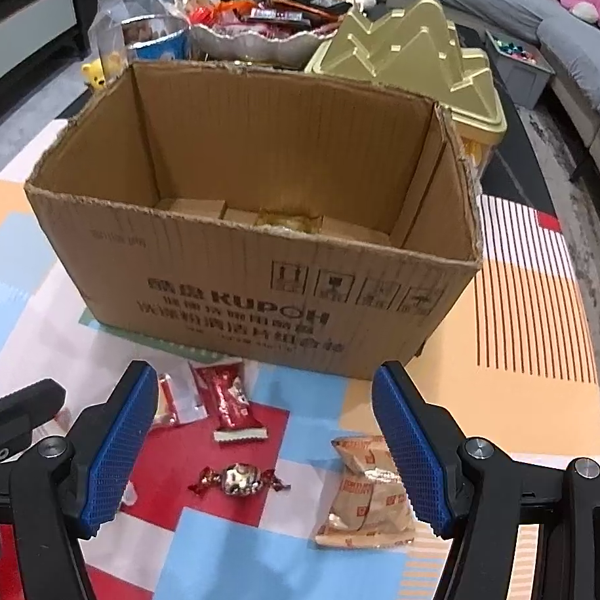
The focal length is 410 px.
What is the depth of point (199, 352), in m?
0.296
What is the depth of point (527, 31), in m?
1.316
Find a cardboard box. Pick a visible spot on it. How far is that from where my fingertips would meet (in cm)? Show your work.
Where the fingertips would meet: at (268, 368), depth ≈ 12.9 cm
Cardboard box: at (260, 141), depth ≈ 30.9 cm
Forward = object depth − fingertip depth = 30.9 − 12.9 = 18.0 cm
Right of the fingertips ≈ -0.5 cm
Down from the fingertips ≈ -12.7 cm
Straight-line distance = √(forward² + right² + down²) = √(18.0² + (-0.5)² + (-12.7)²) = 22.0 cm
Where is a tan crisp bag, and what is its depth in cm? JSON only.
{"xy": [370, 515], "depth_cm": 19.4}
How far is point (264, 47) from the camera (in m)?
0.425
